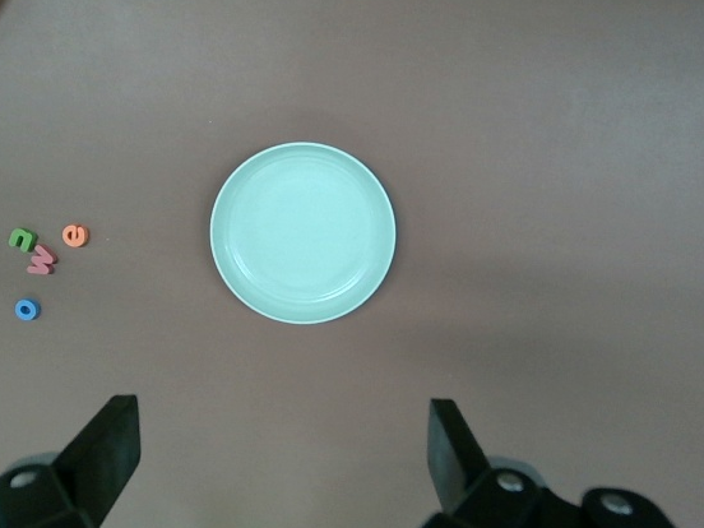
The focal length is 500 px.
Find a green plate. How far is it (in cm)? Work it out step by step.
Pixel: (305, 232)
Endpoints: (209, 234), (396, 234)
Apparent size = 396 - 209 = 187 px
Physical size ~ 20.2 cm
Distance = focal length * physical size / apparent size = 500 * 20.2 / 187 = 54.0 cm
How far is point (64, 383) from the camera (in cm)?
60.1
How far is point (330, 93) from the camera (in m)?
0.526
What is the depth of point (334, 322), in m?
0.575
